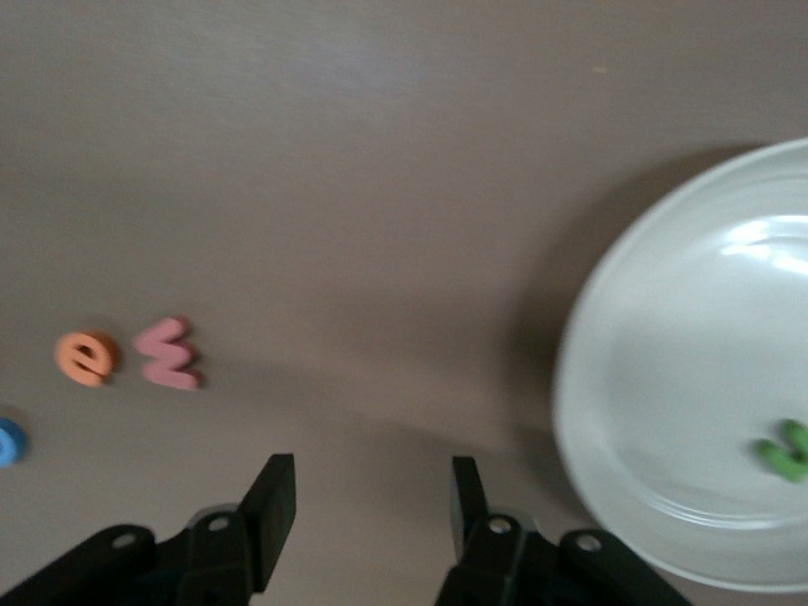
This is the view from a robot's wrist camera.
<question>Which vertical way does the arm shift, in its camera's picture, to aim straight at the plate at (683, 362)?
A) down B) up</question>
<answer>B</answer>
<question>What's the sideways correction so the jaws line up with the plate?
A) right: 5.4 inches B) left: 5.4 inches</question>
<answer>A</answer>
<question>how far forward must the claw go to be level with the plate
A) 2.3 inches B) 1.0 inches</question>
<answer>A</answer>
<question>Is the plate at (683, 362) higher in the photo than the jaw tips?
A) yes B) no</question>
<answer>A</answer>
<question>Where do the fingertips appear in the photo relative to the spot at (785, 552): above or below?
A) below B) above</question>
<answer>B</answer>
